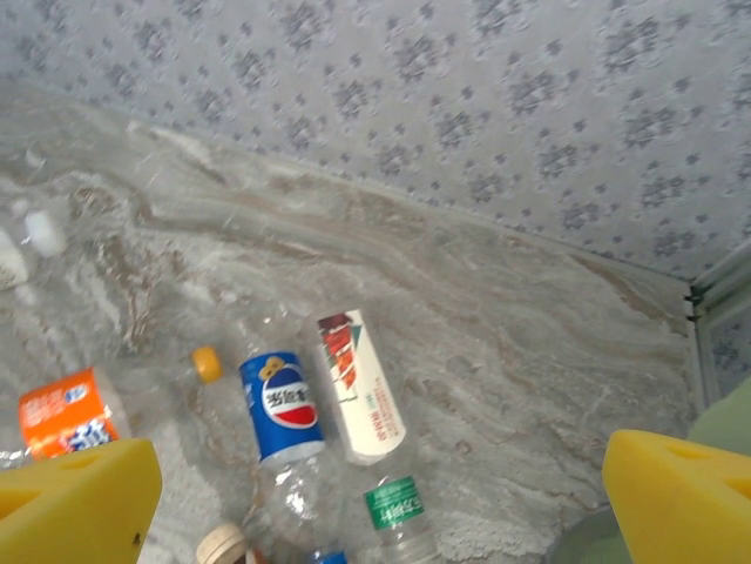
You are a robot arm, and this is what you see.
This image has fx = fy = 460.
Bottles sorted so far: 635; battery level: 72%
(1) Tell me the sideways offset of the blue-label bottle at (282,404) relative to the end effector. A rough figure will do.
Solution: 7 cm to the left.
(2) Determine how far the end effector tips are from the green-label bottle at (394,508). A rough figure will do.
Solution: 27 cm.
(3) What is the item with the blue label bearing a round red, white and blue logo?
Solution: It is a Pepsi bottle.
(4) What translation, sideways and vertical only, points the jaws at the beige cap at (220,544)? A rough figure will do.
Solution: 11 cm to the left / 23 cm down.
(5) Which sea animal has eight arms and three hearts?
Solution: An octopus
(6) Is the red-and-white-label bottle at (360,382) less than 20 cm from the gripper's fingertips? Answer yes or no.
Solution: No.
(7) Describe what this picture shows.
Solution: Several plastic drink bottles lie on a grey-brown marbled surface beside a flower-patterned wall, with two yellow gripper fingers at the bottom corners.
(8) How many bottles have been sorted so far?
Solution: 635 bottles have been sorted so far.
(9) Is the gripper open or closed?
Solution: The gripper is open.
